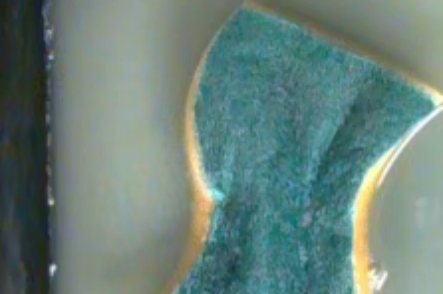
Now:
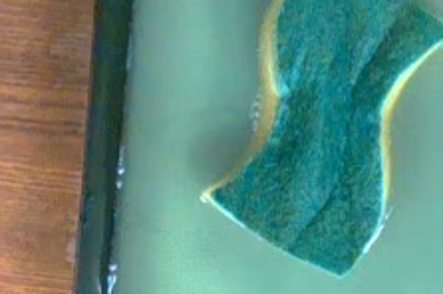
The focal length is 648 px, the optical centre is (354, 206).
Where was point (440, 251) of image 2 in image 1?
out of view
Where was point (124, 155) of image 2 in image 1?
out of view
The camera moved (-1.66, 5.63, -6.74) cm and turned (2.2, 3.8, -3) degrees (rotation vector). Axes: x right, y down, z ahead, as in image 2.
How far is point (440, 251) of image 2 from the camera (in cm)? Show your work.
In image 1: out of view, so can't triangulate
Depth by eye ≈ 29.9 cm
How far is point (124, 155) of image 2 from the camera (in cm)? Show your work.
In image 1: out of view, so can't triangulate
Depth by eye ≈ 27.9 cm
